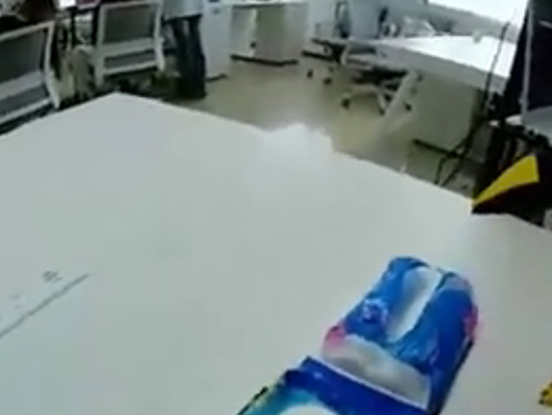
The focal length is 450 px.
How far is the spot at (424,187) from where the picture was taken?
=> 63.8 centimeters.
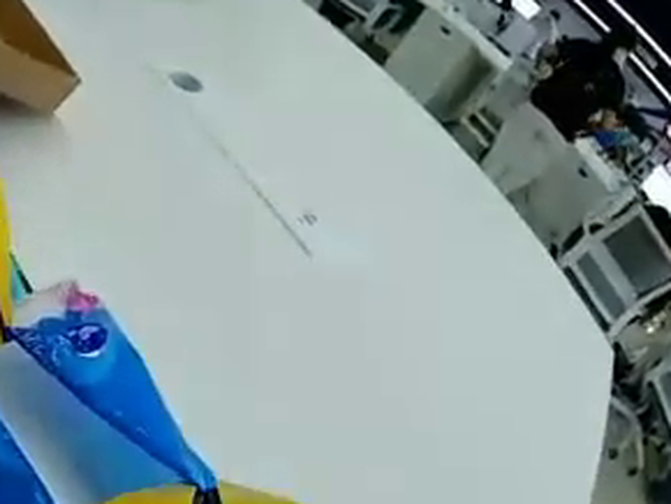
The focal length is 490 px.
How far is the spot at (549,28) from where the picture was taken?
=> 509.8 centimeters.
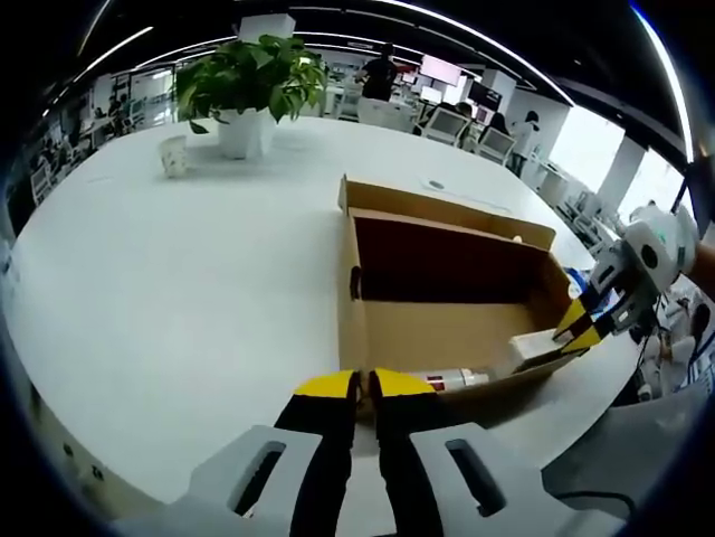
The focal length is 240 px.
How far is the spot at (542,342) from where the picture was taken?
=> 18.0 centimeters.
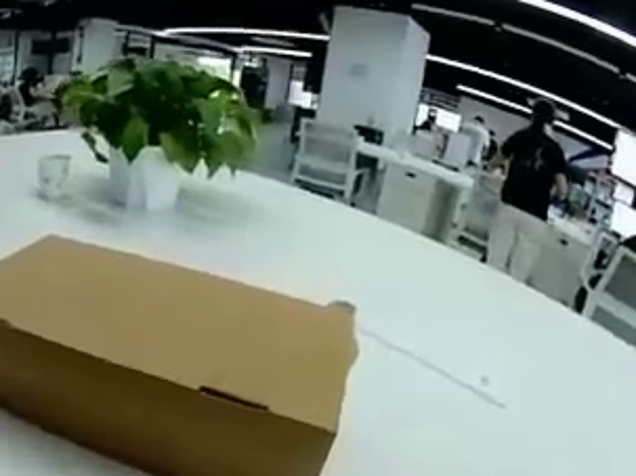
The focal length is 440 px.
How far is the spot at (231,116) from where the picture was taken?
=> 78.2 centimeters.
